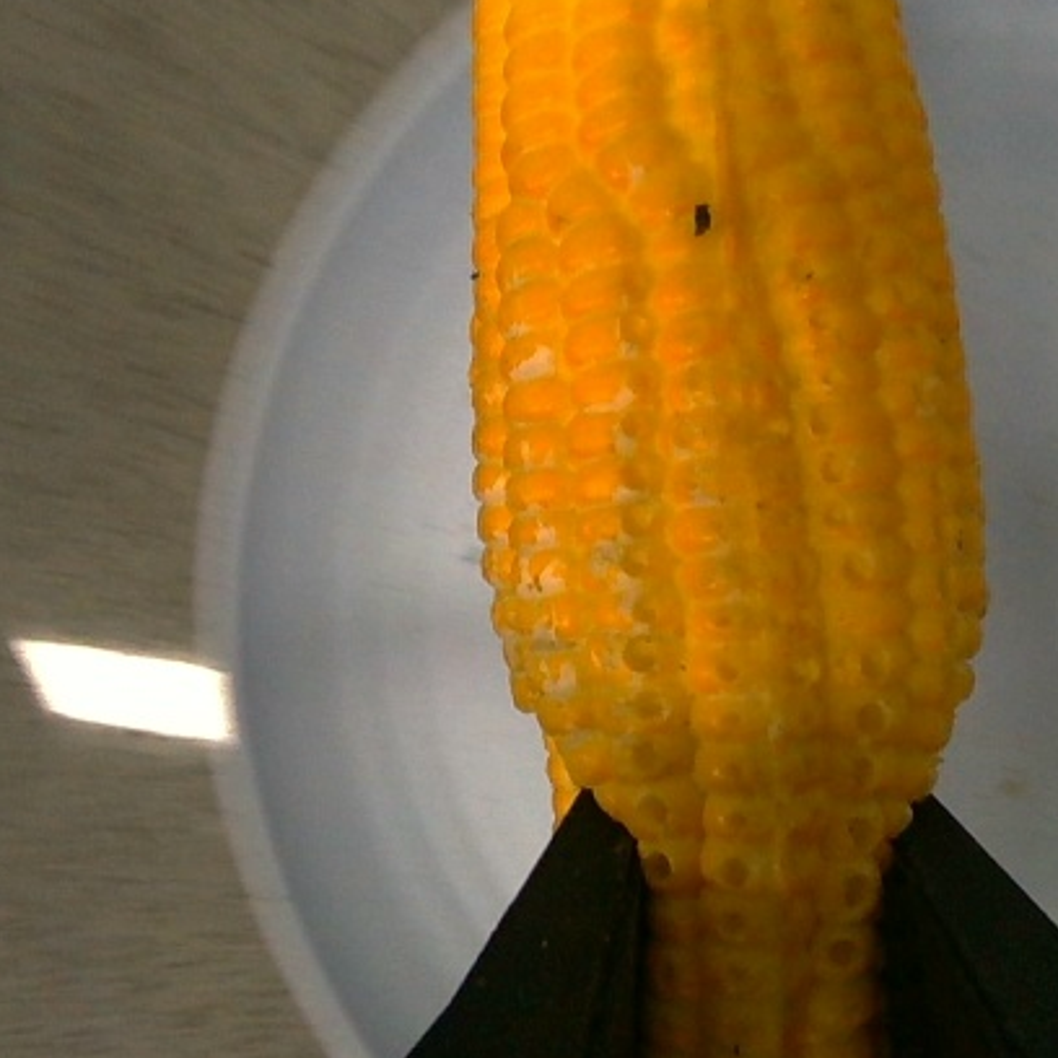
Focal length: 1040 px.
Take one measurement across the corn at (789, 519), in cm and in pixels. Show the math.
Actual size ~ 4.3 cm
Opposite edges: (480, 534), (980, 510)
Size in pixels = sqrt((980 - 480)**2 + (534 - 510)**2) = 501 px
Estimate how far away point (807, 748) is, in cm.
7.8
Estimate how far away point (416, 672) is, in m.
0.170
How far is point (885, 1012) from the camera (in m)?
0.083
